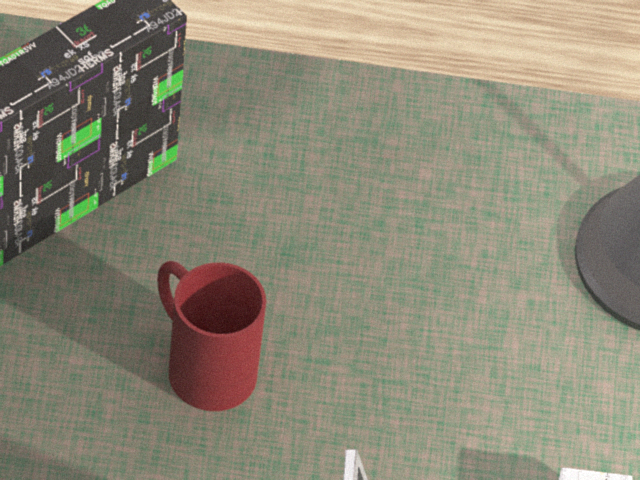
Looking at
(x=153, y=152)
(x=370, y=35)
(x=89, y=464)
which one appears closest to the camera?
(x=89, y=464)

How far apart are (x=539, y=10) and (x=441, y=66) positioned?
6.48 inches

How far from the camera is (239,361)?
2.26 metres

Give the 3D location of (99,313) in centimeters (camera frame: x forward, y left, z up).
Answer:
(235.0, 17.6, -5.9)

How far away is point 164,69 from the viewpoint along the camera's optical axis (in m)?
2.33

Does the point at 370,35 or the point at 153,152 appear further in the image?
the point at 370,35

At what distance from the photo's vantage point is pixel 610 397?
92.26 inches

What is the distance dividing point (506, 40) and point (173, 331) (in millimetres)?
1550

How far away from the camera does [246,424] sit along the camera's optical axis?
2299mm

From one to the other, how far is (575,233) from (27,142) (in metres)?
0.47

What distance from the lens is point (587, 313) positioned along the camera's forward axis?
2.39 metres

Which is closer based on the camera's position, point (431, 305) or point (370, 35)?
point (431, 305)

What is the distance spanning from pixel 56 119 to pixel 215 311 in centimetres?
19.6

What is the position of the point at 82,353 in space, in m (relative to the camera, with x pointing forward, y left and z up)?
(2.325, 0.187, -0.090)

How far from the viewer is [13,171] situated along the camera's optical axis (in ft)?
7.49

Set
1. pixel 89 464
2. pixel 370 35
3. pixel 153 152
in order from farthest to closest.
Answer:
pixel 370 35, pixel 153 152, pixel 89 464

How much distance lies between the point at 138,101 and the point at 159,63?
38mm

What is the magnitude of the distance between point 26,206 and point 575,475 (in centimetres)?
48.3

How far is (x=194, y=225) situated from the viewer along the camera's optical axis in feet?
7.91

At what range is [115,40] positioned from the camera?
2280mm

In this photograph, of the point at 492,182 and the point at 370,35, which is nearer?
the point at 492,182

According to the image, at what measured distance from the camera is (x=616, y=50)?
374.2 cm

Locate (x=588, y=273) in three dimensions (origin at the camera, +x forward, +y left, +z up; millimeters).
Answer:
(2394, -218, -27)
